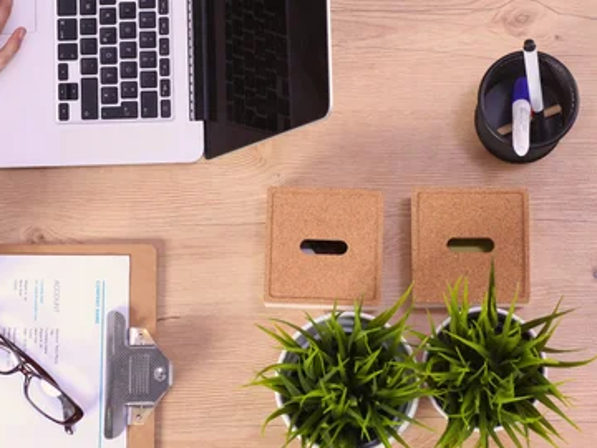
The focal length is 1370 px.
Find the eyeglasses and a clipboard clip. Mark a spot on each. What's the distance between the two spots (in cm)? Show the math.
Eyeglasses: at (30, 370), depth ≈ 123.0 cm
Clipboard clip: at (131, 375), depth ≈ 123.8 cm
Gap in the image plane ≈ 9.0 cm
Depth gap = 123.8 − 123.0 = 0.8 cm
Total distance = √(gap in the image plane² + depth gap²) = √(9.0² + 0.8²) = 9.0 cm
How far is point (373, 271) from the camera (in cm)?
123.4
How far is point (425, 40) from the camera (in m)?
1.293
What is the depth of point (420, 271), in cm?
123.8
